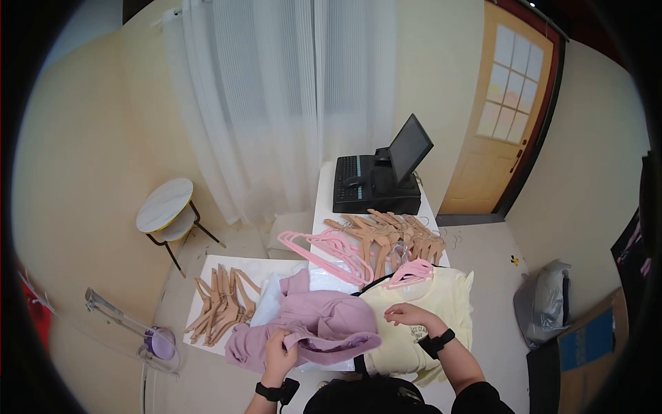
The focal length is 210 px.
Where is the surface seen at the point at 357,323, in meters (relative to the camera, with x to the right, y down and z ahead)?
(0.072, 0.365, 0.571)

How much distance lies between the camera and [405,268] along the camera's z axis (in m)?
0.716

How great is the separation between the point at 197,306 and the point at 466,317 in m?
1.096

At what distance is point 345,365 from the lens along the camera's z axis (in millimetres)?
539

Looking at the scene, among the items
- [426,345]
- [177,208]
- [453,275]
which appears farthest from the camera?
[177,208]

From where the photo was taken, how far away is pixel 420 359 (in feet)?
1.671

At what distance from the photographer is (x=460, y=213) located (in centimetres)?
177.3

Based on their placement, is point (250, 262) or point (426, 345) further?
point (250, 262)

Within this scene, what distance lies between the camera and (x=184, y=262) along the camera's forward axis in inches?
58.33

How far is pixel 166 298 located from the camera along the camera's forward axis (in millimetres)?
1286

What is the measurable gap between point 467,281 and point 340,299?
488 millimetres

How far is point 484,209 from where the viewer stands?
172.0cm

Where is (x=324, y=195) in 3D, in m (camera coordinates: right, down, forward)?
(-0.051, -0.046, 1.083)

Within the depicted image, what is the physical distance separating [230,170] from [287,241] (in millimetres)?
721

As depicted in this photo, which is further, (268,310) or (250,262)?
(250,262)

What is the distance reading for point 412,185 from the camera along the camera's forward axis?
93.3 centimetres

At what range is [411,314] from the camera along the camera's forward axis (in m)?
0.436

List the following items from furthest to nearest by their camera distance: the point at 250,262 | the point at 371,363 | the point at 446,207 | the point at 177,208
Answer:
the point at 446,207, the point at 177,208, the point at 250,262, the point at 371,363

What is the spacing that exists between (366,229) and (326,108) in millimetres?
680

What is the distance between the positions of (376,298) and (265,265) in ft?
1.734

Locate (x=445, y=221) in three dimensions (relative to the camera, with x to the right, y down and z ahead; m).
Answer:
(1.066, 0.165, 1.832)

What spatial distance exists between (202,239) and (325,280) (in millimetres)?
1518

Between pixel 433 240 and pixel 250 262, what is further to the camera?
pixel 250 262
